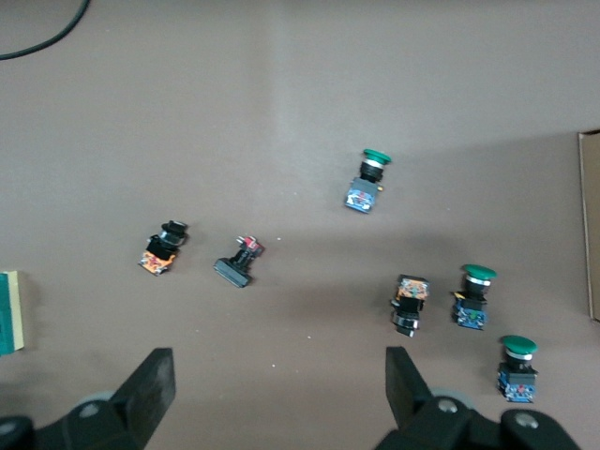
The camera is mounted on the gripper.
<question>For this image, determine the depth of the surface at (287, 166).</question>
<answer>49.5 centimeters</answer>
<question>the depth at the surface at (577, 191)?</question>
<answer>45.9 centimeters</answer>
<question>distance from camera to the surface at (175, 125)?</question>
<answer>50.6 centimeters</answer>
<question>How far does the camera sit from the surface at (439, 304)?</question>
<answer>48.9 centimeters</answer>
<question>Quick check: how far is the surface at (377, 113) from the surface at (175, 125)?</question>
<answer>27.7 centimeters</answer>
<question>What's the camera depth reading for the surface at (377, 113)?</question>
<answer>47.7 centimeters</answer>
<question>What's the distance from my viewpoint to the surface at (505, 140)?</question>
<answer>46.4 centimeters</answer>
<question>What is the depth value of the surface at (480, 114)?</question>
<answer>46.4 centimeters</answer>
